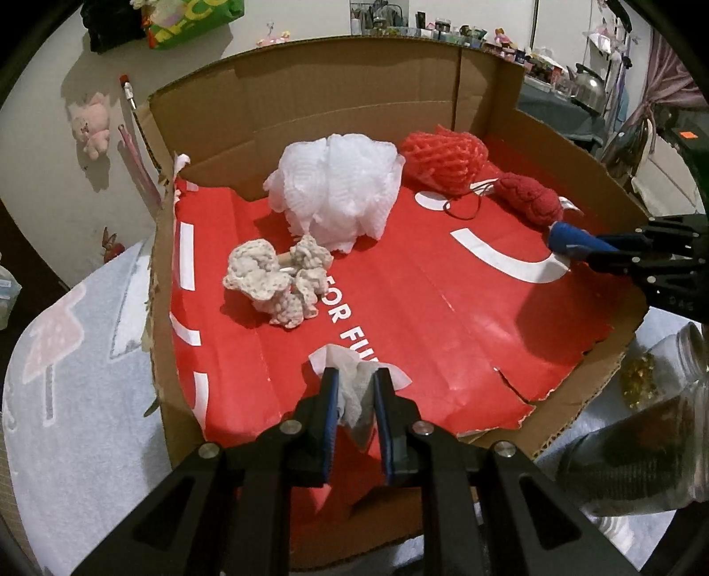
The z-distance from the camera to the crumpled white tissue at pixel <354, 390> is 116 millimeters.
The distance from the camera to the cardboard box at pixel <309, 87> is 162 millimeters.
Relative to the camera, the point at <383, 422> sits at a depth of 81 millimeters.
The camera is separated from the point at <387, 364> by 137 millimeters.
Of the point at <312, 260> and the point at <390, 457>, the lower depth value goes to the point at <390, 457>.
